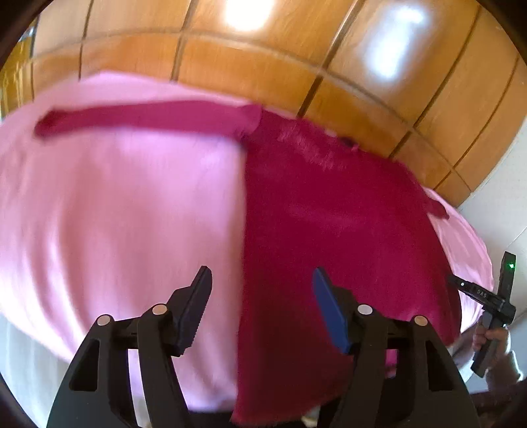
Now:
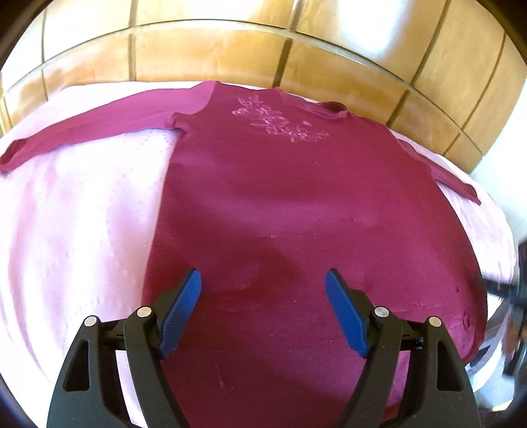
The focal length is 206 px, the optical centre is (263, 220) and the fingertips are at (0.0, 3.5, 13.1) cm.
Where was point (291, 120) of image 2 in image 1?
[320, 150]
